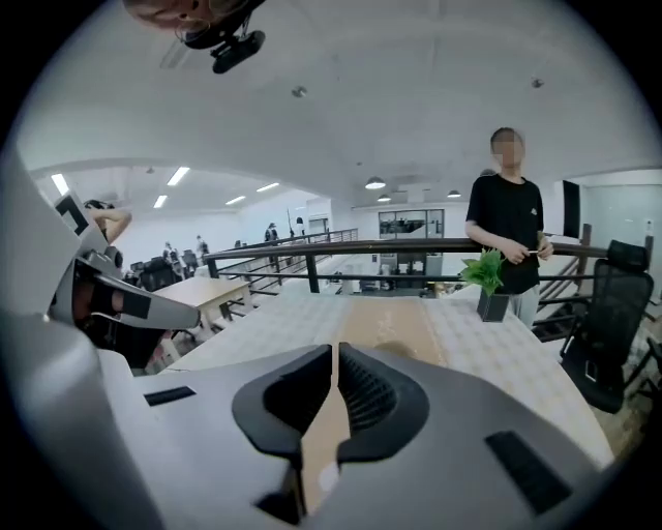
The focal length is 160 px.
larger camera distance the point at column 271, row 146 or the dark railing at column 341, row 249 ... The point at column 271, row 146.
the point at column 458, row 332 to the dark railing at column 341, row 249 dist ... 29.3 inches.
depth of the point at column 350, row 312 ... 25.6 inches.
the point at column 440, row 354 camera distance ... 14.0 inches.
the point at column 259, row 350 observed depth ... 17.8 inches.
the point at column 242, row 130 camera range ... 61.0 inches.
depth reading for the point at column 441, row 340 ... 16.0 inches.
